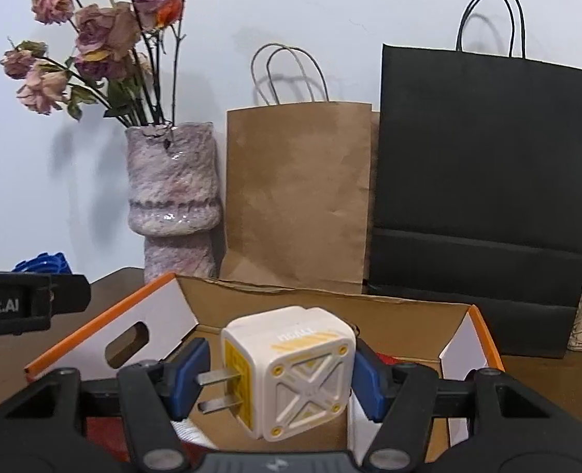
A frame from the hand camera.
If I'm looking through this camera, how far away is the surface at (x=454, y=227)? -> 37.7cm
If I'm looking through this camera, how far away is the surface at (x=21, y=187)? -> 75.0cm
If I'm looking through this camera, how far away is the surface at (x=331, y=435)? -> 25.8cm
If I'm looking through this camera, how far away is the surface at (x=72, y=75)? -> 43.2cm
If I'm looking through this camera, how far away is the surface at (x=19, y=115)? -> 70.1cm
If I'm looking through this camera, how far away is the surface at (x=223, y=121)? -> 55.0cm
